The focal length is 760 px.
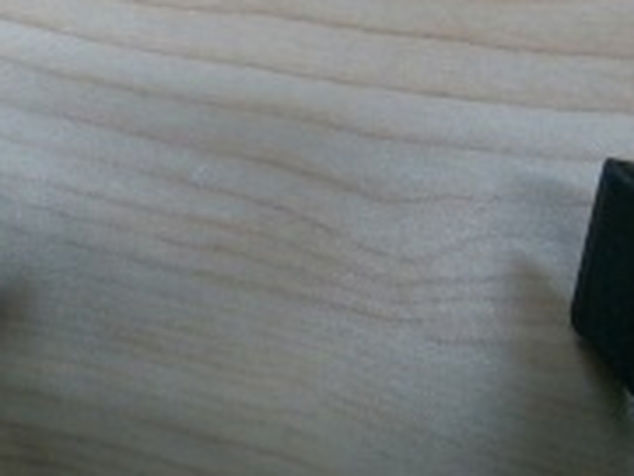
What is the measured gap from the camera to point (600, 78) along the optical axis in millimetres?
125

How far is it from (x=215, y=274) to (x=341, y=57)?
0.136 feet

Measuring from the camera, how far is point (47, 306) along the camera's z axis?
0.101m

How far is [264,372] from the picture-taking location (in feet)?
0.332

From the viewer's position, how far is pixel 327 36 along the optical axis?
0.122 metres

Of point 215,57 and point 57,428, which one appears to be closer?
point 57,428

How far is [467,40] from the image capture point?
0.125 m

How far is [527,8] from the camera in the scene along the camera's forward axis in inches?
5.08

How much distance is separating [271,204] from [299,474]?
0.036 metres

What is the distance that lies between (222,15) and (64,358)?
0.197 feet

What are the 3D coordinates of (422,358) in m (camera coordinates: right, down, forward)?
(0.013, 0.016, 0.105)

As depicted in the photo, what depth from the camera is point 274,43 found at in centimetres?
12.1

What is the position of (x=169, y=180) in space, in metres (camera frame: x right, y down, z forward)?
(-0.022, -0.008, 0.110)

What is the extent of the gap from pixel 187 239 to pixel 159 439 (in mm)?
27

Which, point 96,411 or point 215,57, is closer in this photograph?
point 96,411

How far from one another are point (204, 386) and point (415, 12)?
70mm

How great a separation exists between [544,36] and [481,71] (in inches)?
0.52

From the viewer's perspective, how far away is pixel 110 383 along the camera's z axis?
9.8cm

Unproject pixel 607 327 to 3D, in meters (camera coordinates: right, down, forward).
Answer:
(0.033, 0.010, 0.095)

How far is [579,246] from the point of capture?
11.4cm
